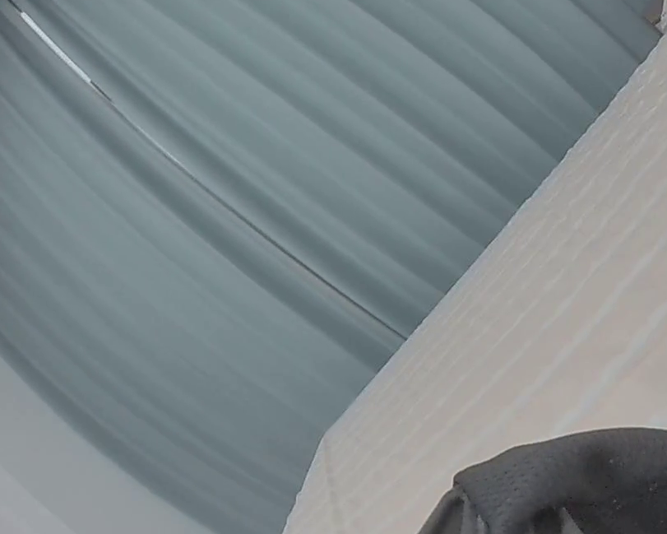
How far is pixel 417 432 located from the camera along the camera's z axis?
573 millimetres

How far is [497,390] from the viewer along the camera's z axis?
42.1 cm

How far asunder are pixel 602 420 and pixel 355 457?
2.071 ft

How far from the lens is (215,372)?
68.39 inches

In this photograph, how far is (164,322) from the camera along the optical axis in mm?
1740

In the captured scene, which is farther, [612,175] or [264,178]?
[264,178]

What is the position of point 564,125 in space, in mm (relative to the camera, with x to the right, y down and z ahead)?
(660, -431, 1092)

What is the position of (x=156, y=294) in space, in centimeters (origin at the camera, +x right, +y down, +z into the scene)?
(-69.8, 10.4, 171.0)

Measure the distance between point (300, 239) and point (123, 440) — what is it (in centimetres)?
150.3

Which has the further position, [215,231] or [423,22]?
[215,231]

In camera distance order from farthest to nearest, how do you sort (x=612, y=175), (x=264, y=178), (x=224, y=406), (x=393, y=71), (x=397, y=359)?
(x=224, y=406) → (x=264, y=178) → (x=393, y=71) → (x=397, y=359) → (x=612, y=175)

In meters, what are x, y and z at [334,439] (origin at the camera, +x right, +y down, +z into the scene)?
(-0.014, 0.449, 1.100)

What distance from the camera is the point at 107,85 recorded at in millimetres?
1533

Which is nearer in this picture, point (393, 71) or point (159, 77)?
point (393, 71)

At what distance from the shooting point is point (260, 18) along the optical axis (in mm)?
1293

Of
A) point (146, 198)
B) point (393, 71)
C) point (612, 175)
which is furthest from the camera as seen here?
point (146, 198)

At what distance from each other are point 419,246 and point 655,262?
1.06 meters

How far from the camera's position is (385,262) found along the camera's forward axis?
139.0 cm

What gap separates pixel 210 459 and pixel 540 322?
6.235ft

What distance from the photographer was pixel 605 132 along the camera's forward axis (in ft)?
2.21

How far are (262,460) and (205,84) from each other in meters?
1.49

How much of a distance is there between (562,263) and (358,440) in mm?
584

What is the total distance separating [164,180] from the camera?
1556 mm
